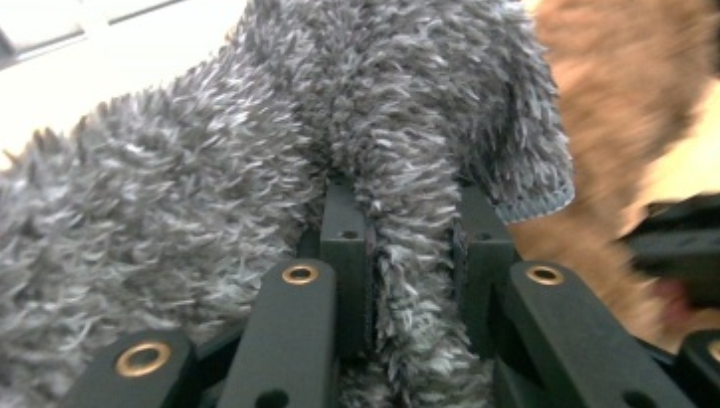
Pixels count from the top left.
nearer the camera? point (x=549, y=311) or point (x=528, y=56)
Answer in a sentence.
Comparing point (x=549, y=311) and point (x=528, y=56), the smaller distance from the camera belongs to point (x=549, y=311).

How far does point (x=468, y=223) lie from the point of view of this shot, in centimetres? Answer in a sentence.
The z-distance from the camera to point (x=468, y=223) is 8.4 cm.

What's the z-distance of point (x=404, y=407) from the camera, in centimetres? Answer in a sentence.
Point (x=404, y=407) sits 8.2 cm from the camera.

